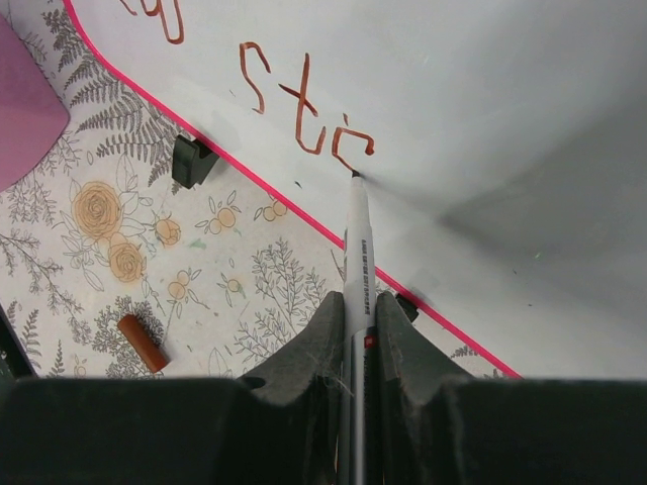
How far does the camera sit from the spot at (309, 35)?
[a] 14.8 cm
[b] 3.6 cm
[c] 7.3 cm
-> a
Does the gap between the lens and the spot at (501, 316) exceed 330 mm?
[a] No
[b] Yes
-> a
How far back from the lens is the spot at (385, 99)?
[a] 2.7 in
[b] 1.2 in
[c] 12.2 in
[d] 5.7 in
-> d
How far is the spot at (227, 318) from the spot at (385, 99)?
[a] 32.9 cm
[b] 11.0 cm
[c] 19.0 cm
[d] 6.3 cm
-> c
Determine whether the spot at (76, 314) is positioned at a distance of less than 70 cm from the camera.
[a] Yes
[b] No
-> a
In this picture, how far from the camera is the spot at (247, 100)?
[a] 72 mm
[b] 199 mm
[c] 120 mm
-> b
